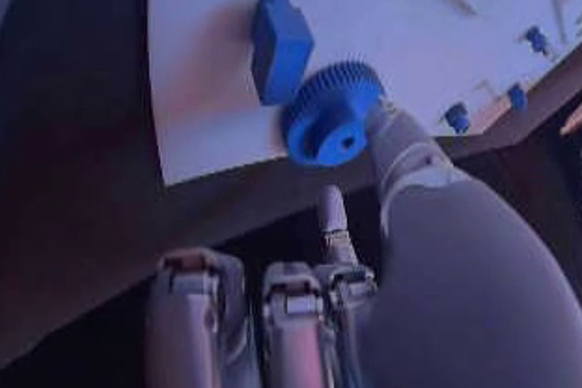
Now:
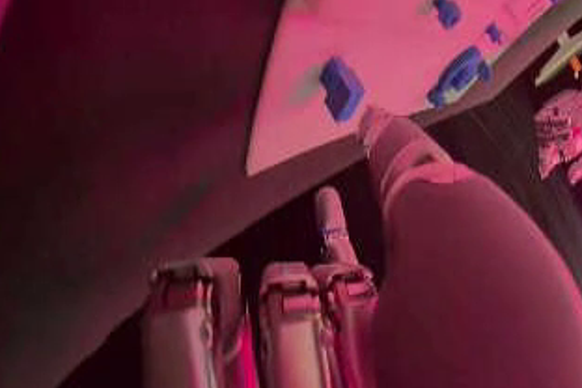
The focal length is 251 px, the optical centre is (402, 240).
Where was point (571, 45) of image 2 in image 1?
out of view
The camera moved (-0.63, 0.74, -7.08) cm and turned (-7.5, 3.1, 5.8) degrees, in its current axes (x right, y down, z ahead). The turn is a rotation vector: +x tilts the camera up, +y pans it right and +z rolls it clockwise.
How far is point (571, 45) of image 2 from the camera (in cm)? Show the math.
In image 1: out of view, so can't triangulate
Depth ≈ 115.6 cm
